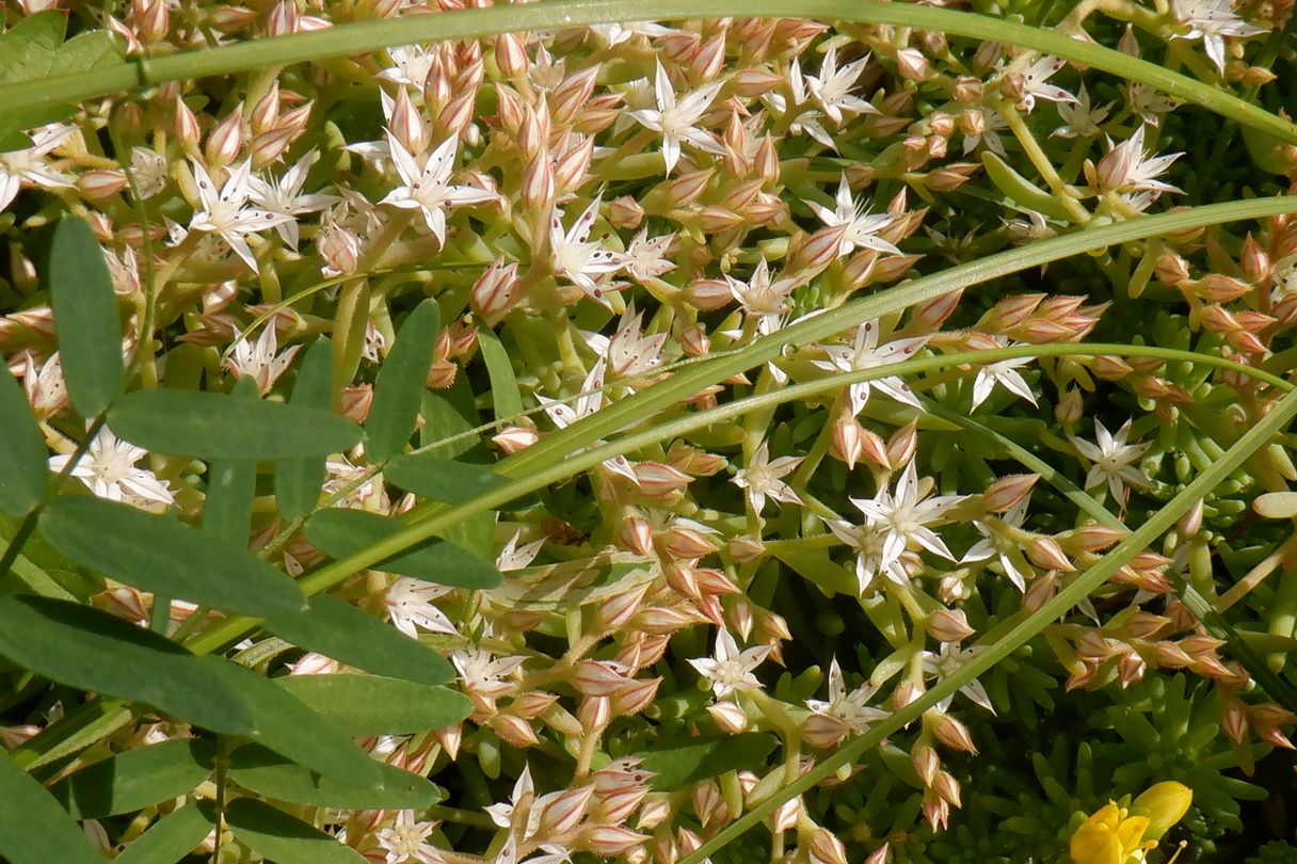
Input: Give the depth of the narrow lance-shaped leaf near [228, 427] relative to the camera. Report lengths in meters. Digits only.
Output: 0.174
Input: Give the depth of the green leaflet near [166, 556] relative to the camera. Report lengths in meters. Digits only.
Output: 0.175
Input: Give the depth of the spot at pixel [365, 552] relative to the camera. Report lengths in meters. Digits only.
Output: 0.192
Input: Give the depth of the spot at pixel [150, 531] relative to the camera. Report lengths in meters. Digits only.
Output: 0.176
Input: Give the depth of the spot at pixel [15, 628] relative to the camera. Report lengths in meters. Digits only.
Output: 0.179
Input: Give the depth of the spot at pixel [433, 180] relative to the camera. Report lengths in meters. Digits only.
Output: 0.223
